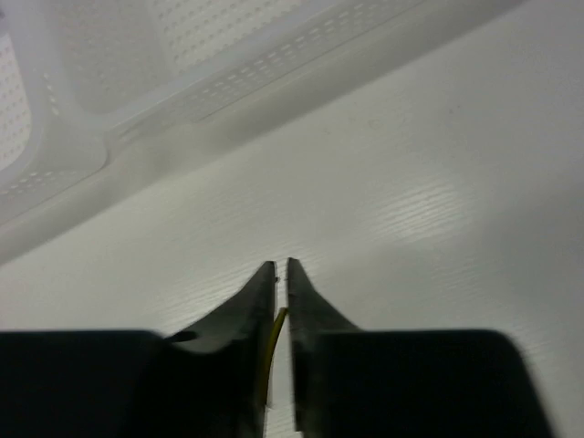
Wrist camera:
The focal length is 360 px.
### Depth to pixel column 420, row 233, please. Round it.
27 cm, roughly.

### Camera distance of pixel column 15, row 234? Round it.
36 cm or so.

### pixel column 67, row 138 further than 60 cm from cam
no

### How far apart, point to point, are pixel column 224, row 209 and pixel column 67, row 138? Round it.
Around 12 cm.

